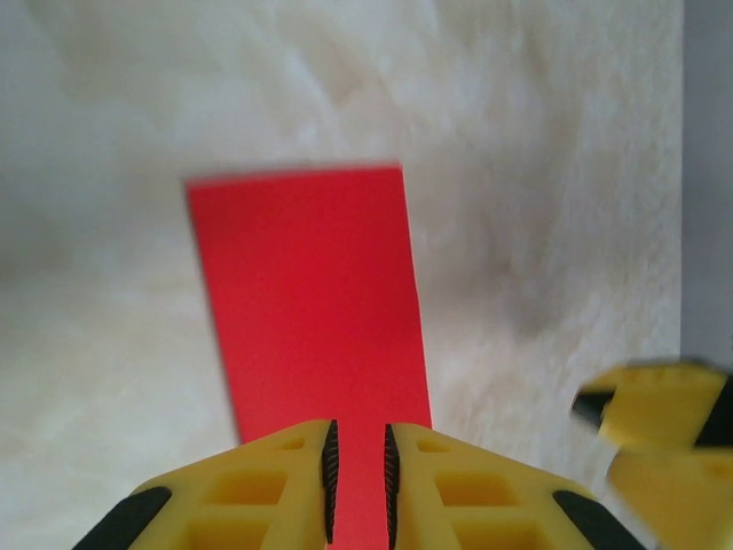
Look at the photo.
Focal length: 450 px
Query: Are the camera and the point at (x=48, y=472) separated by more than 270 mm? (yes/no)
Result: no
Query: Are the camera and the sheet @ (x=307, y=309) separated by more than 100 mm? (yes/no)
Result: yes
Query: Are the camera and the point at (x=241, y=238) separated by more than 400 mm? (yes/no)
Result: no
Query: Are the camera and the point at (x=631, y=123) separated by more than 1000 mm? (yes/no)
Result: no
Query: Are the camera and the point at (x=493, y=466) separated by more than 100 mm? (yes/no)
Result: no
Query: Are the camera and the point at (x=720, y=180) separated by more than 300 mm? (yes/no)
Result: yes
